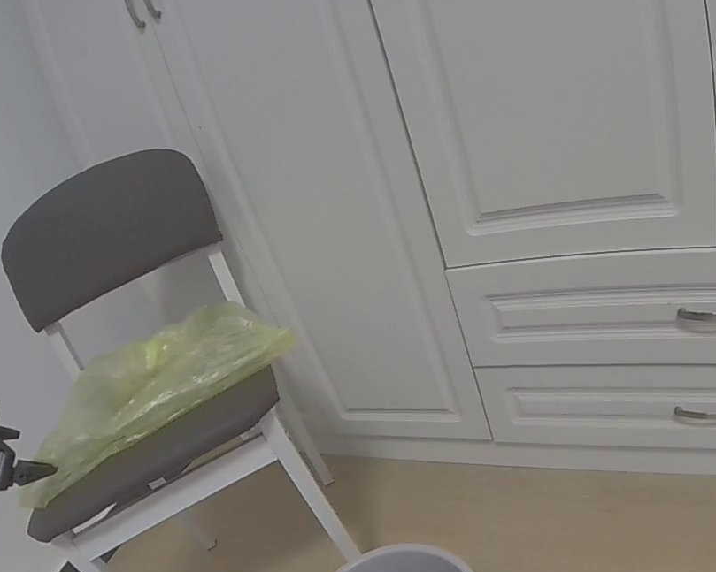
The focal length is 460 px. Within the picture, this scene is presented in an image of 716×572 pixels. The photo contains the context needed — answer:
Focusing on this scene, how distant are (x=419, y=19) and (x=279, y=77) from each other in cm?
23.8

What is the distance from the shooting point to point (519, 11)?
1.728 ft

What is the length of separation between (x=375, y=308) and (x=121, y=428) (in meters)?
0.458

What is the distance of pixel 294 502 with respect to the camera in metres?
1.018

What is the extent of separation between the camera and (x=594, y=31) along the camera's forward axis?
0.490 metres

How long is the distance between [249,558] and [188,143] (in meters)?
0.836

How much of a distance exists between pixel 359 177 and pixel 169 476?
502mm

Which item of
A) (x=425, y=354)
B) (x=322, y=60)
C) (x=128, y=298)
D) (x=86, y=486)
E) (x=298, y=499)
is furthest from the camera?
(x=128, y=298)

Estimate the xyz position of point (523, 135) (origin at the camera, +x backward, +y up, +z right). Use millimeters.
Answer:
(-585, 204, 204)

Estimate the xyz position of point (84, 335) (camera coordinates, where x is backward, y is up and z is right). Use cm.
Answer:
(-122.7, -9.3, -75.2)

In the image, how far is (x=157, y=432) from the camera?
556mm

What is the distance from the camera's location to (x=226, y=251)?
37.55 inches

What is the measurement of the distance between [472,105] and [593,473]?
2.220 feet

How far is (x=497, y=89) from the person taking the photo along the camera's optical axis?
579 millimetres

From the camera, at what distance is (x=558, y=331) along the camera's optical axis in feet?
2.185

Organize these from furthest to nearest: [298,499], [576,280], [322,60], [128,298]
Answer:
[128,298] → [298,499] → [322,60] → [576,280]

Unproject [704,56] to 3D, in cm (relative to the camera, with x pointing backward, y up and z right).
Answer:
(-43.1, 29.6, 36.5)

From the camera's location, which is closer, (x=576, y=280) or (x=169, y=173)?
(x=576, y=280)

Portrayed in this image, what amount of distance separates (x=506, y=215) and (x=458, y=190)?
7.6 cm

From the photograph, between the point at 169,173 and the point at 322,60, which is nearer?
the point at 322,60

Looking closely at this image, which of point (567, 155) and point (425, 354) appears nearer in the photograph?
point (567, 155)

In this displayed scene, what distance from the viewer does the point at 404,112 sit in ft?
2.150

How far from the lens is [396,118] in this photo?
2.185ft
